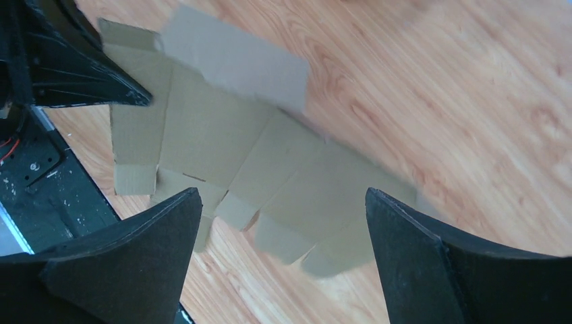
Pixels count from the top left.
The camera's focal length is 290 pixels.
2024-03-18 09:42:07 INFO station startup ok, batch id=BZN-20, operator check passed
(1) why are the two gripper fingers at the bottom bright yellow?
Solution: they aren't yellow, they're black or very dark.
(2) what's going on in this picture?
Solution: a creased, flattened piece of grey-brown cardboard lies on a wood-grain surface, with dark gripper fingers in front and another black pointed tool at the left.
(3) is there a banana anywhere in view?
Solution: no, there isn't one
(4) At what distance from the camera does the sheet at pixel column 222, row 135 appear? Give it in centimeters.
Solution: The estimated depth of the sheet at pixel column 222, row 135 from the camera is 29.0 cm.
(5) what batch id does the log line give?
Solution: BZN-20
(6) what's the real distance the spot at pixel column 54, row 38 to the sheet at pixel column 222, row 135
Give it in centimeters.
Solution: The spot at pixel column 54, row 38 and the sheet at pixel column 222, row 135 sit about 14.9 cm from each other.
